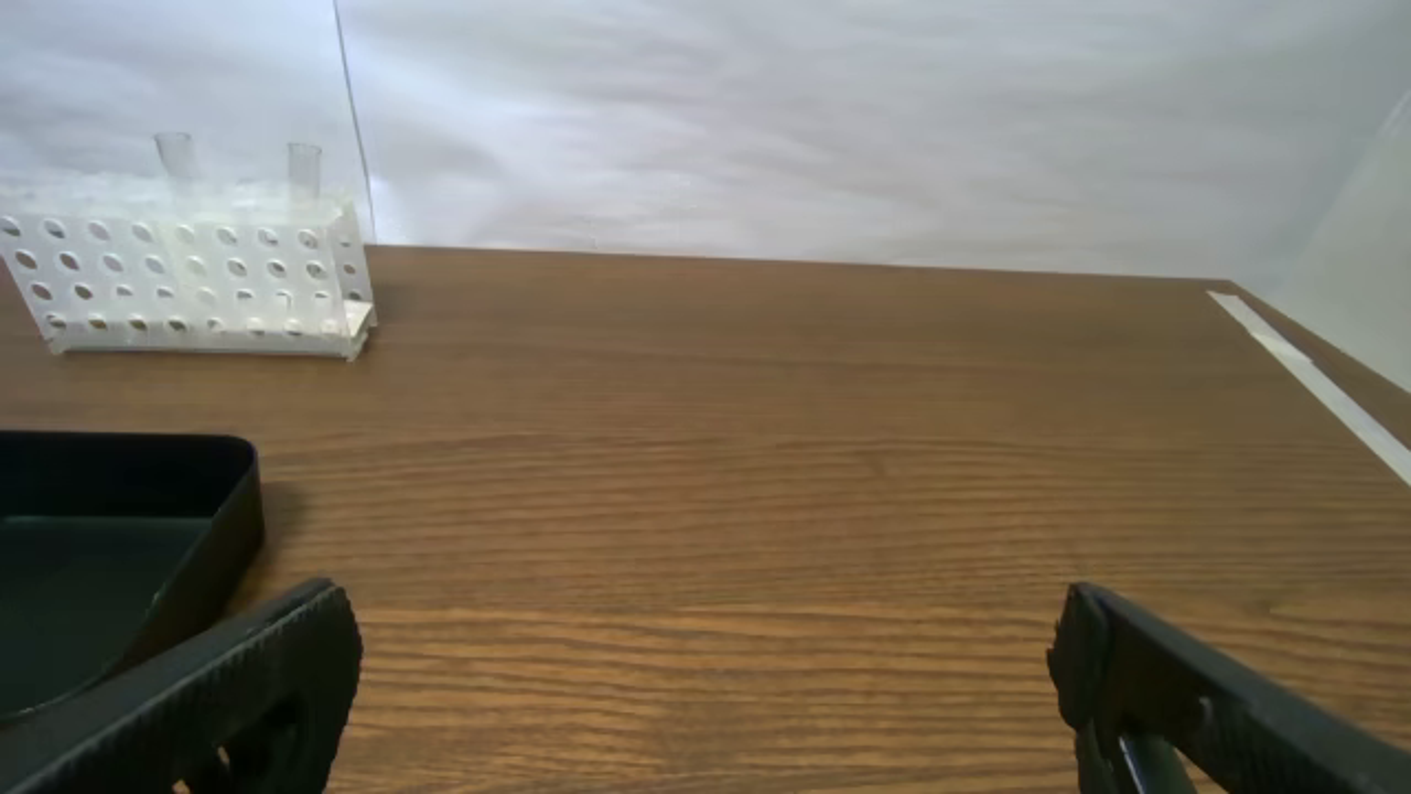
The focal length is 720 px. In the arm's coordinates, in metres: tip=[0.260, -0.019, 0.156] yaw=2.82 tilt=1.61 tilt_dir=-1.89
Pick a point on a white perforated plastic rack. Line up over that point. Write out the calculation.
White perforated plastic rack: pixel (159, 263)
Where the gripper would land: below the image
Gap right in the image ≈ -0.324 m
Gap up in the image ≈ 0.295 m
Image right, in the arm's axes = (cos(yaw), sin(yaw)) = (cos(2.82), sin(2.82)) = (-0.949, 0.316)
Image up, in the arm's axes = (-sin(yaw), cos(yaw)) = (-0.316, -0.949)
Move = gap right * image right + gap up * image up = -0.324 * (-0.949, 0.316) + 0.295 * (-0.316, -0.949) = (0.214, -0.382) m
New position = tip + move = (0.260, -0.019) + (0.214, -0.382) = (0.474, -0.401) m
Distance to move = sqrt(0.214^2 + (-0.382)^2) = 0.438 m
Lined up before the move (within 0.02 m)? 0.438 >= 0.02, so no
